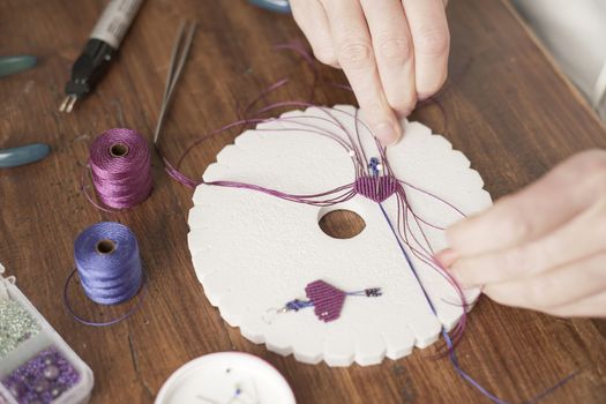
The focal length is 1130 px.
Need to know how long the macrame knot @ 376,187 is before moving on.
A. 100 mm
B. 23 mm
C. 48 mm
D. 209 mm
B
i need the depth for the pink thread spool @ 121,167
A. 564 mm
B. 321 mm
A
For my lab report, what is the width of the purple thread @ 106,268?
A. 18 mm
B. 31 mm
B
